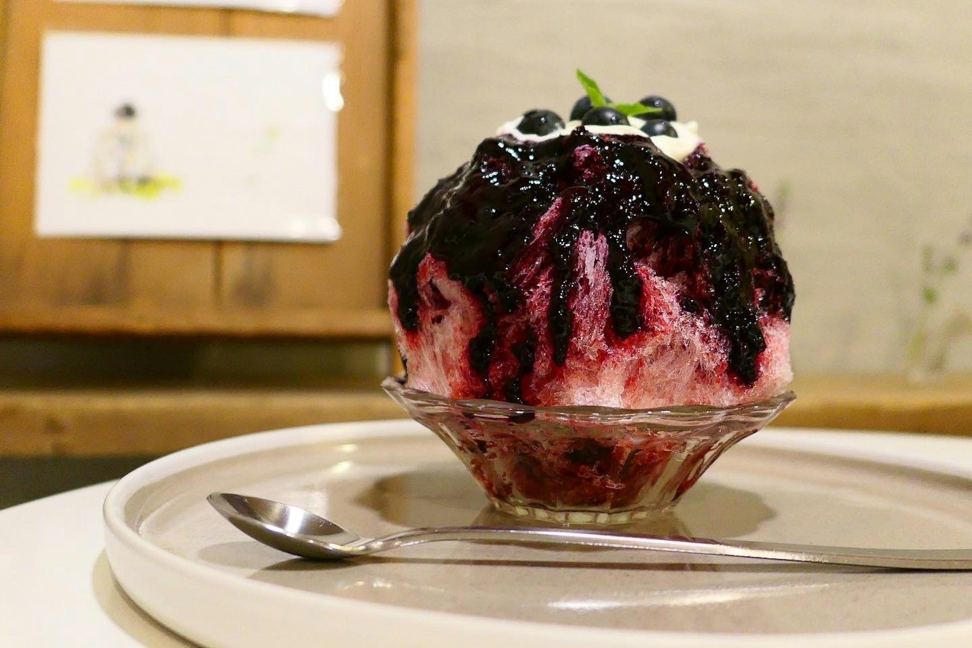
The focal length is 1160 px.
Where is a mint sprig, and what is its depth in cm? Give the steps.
Location: (604, 101)
Endpoints: (577, 80), (660, 112)
Span in the image = sqrt((660 - 577)^2 + (112 - 80)^2) = 89 px
True span ≈ 3.0 cm
Depth = focal length * true span / span in the image = 1160 * 3.0 / 89 = 39.1 cm
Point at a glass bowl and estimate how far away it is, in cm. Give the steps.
Location: (585, 453)
Endpoints: (384, 389), (792, 400)
Span in the image = sqrt((792 - 384)^2 + (400 - 389)^2) = 408 px
True span ≈ 12.3 cm
Depth = focal length * true span / span in the image = 1160 * 12.3 / 408 = 35.0 cm
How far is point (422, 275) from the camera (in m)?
0.367
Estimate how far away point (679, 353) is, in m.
0.345
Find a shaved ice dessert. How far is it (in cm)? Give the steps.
Location: (591, 304)
Endpoints: (509, 510), (669, 102)
Span in the image = sqrt((669 - 509)^2 + (510 - 102)^2) = 438 px
True span ≈ 13.3 cm
Depth = focal length * true span / span in the image = 1160 * 13.3 / 438 = 35.2 cm
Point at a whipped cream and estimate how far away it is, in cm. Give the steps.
Location: (659, 141)
Endpoints: (498, 129), (700, 139)
Span in the image = sqrt((700 - 498)^2 + (139 - 129)^2) = 202 px
True span ≈ 6.7 cm
Depth = focal length * true span / span in the image = 1160 * 6.7 / 202 = 38.5 cm
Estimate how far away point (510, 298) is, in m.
0.345
